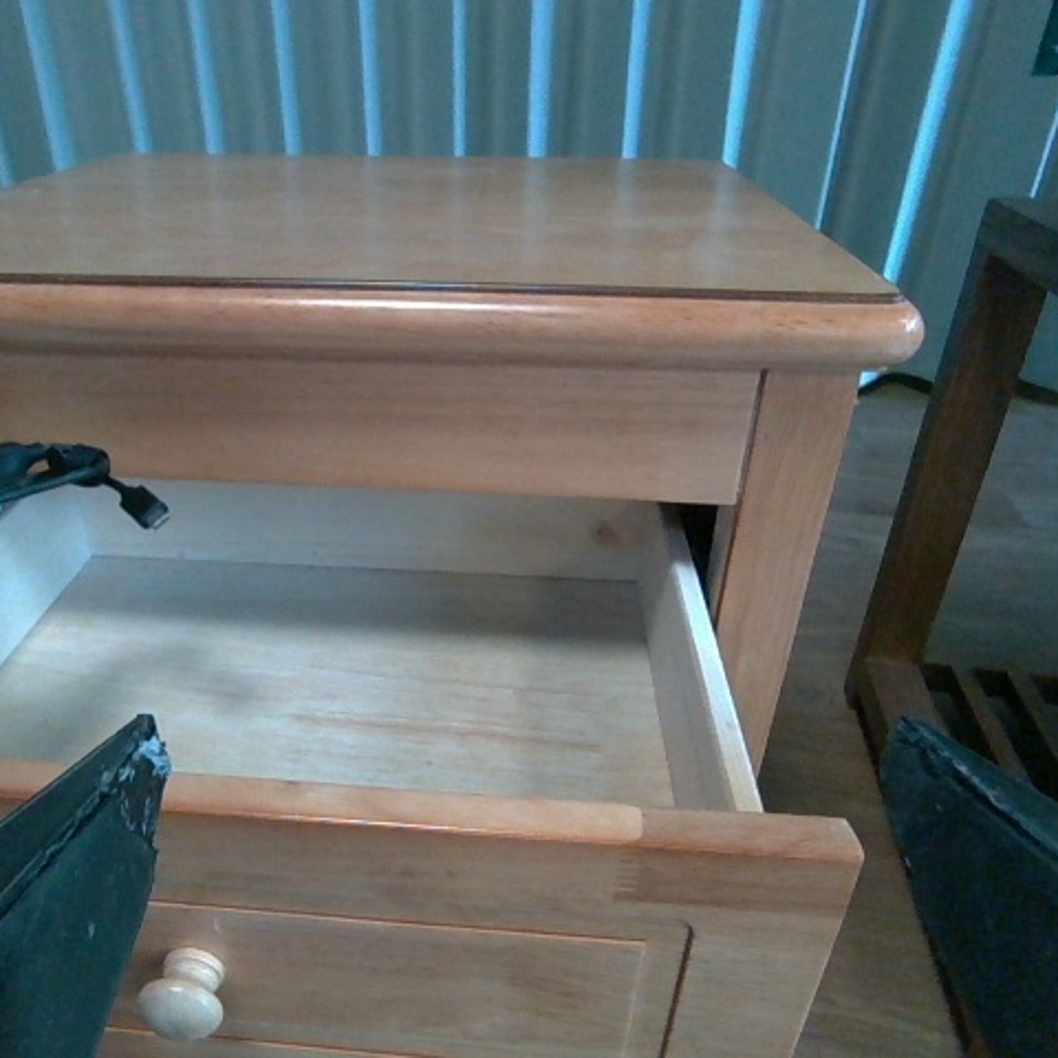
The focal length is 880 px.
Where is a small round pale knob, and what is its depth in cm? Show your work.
Location: (181, 1008)
Edge pixels: (139, 994), (214, 994)
Size in the image = 214 - 139 = 75 px
Physical size: about 2.2 cm
Distance from the camera = focal length * physical size / size in the image = 880 * 2.2 / 75 = 25.8 cm
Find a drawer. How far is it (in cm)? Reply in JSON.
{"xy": [466, 825], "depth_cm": 23.0}
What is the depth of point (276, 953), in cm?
26.1
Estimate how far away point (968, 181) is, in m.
1.44
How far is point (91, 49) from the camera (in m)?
1.54
